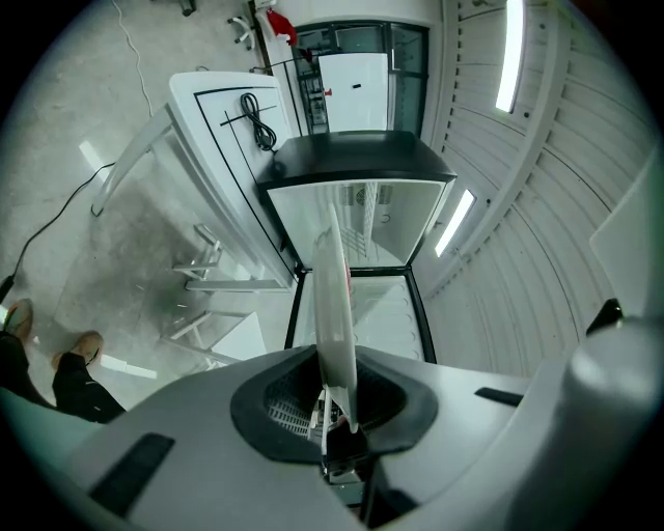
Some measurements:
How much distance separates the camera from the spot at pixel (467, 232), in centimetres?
198.9
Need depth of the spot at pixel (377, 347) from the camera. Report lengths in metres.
0.430
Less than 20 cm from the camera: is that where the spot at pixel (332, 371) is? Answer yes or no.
yes
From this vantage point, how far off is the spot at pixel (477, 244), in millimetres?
1766
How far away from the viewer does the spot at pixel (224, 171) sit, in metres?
0.266
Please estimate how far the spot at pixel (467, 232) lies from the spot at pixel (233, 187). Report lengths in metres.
2.916
